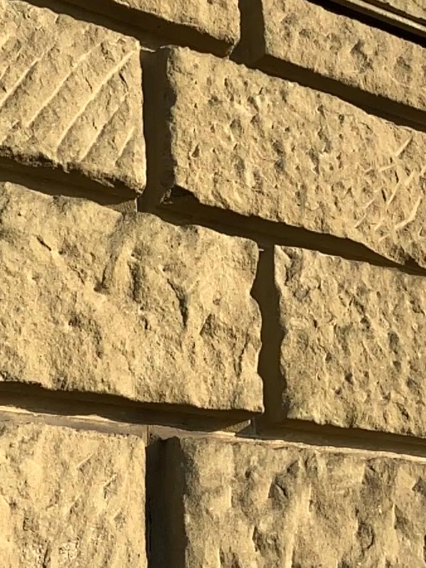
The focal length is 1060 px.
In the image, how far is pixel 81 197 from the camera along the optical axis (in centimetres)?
236

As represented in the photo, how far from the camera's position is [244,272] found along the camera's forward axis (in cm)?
253

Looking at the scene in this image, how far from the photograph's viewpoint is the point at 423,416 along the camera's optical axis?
2.66 meters

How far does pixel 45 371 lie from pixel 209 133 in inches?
31.2

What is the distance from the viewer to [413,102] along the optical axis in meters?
3.16

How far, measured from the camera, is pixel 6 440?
203 cm

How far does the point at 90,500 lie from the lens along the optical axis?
2.12 meters

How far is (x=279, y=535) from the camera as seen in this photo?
230 centimetres

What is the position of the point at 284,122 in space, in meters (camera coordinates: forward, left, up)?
(2.79, -0.19, 0.43)

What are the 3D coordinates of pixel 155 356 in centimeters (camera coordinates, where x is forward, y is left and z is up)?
(231, 13, -16)

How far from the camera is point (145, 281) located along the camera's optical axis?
2358 mm

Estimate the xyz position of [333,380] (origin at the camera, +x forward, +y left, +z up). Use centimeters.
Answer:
(254, -29, -23)

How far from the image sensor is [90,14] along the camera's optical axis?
2.58m
